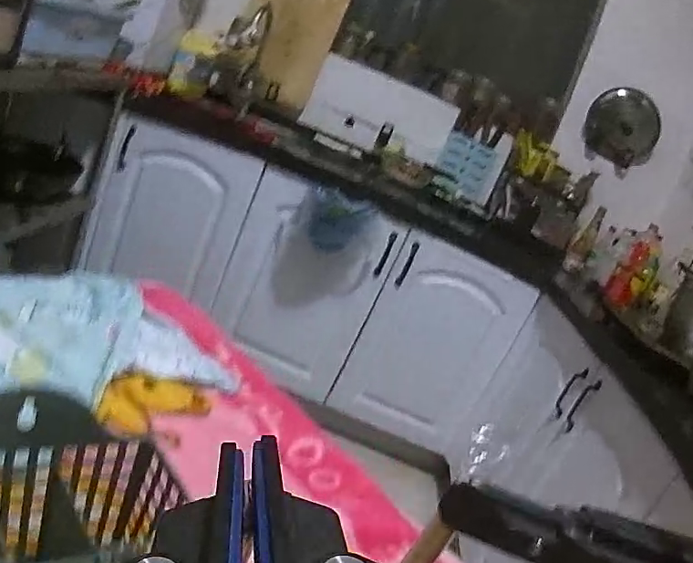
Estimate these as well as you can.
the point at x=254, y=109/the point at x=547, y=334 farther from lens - the point at x=254, y=109
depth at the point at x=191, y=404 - 57 centimetres
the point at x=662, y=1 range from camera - 172 centimetres
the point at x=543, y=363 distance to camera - 135 centimetres
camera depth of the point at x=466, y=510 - 18 centimetres
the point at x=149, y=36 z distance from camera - 158 centimetres
